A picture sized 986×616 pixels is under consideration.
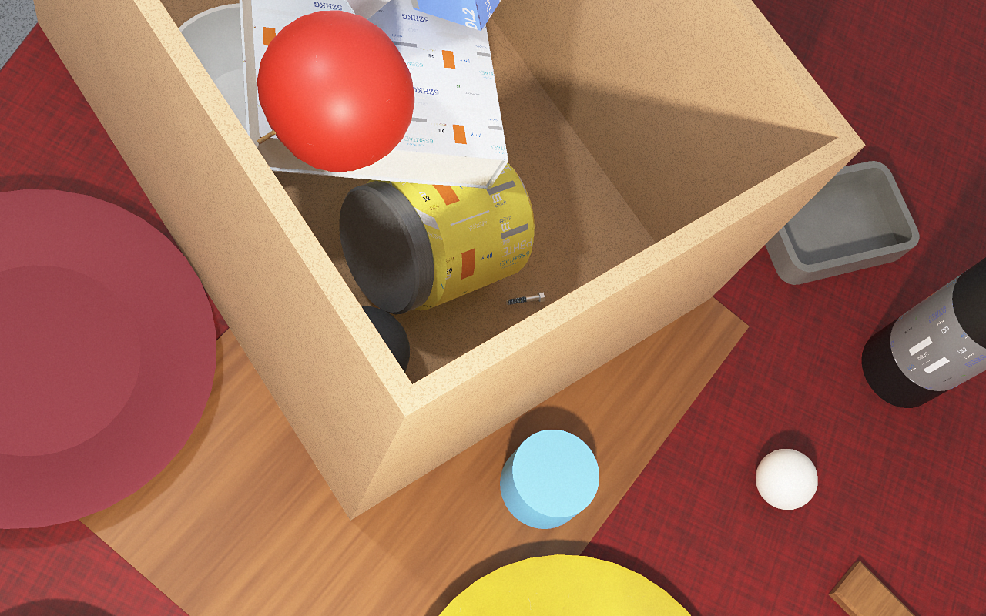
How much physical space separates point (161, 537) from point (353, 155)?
0.866ft

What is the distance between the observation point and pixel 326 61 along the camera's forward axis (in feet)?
1.920

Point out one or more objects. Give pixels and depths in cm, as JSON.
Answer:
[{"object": "cylinder", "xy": [549, 479], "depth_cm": 73.3}, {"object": "tray", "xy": [845, 227], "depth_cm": 89.2}]

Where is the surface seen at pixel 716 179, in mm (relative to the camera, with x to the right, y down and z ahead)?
(141, -81, 755)

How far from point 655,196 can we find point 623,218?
38 millimetres

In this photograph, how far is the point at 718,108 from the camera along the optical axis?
0.719 metres

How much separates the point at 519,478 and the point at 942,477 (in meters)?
0.317

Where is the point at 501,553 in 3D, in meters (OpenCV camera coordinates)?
(0.006, 0.153, 0.744)

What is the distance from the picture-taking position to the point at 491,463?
76.4 centimetres

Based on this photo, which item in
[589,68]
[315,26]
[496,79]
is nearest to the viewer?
[315,26]

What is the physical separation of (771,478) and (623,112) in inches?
10.29

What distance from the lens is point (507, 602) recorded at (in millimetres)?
719

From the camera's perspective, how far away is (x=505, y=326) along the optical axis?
799mm

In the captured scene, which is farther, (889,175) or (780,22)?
(780,22)

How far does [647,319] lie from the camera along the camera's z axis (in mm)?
741

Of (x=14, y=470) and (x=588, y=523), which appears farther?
(x=588, y=523)

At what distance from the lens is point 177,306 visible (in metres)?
0.743

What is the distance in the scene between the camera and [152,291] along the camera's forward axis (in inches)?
29.38
